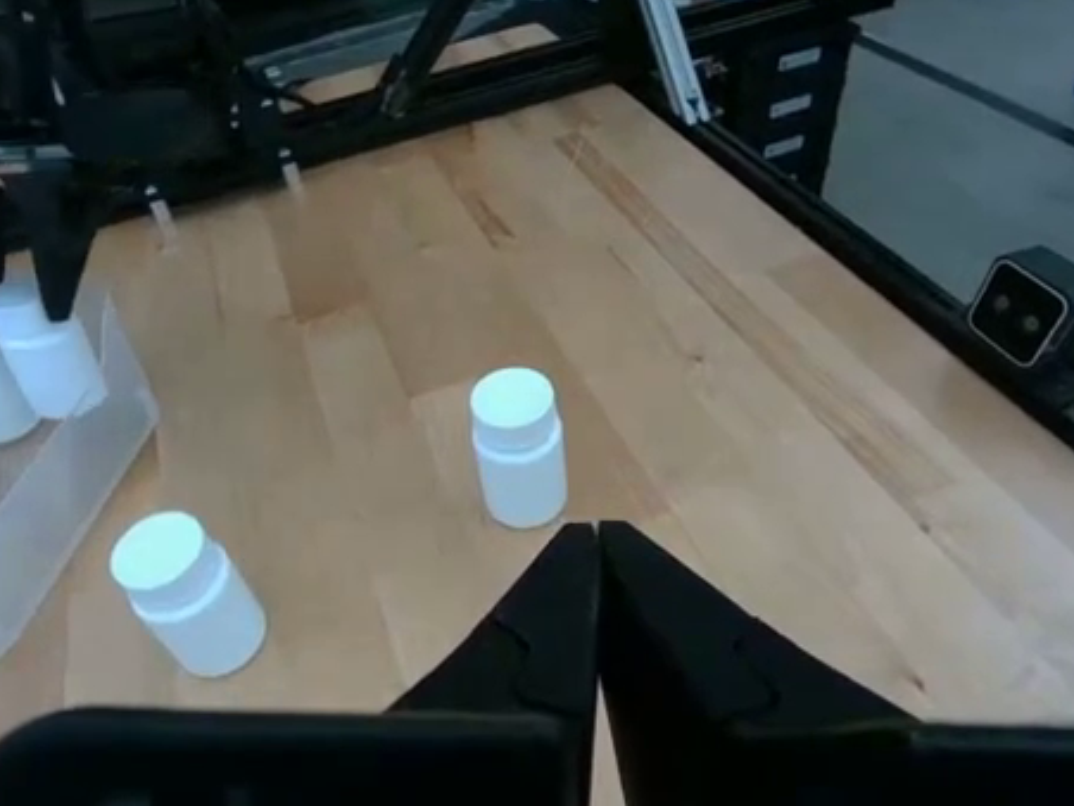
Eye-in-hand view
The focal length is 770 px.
- the round white cap located at (516, 417) breadth (mm): 35
- the round white cap located at (516, 417) depth estimate (mm): 320
